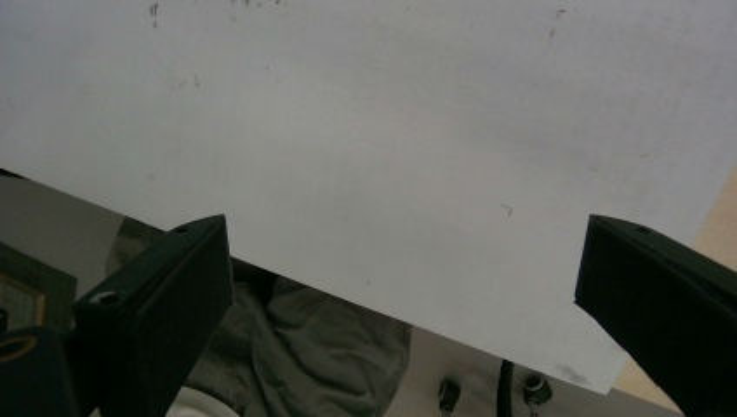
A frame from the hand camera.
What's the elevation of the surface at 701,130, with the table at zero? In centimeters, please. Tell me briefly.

It's 0.0 centimeters up.

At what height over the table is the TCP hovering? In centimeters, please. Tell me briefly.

I'd estimate 14.3 centimeters.

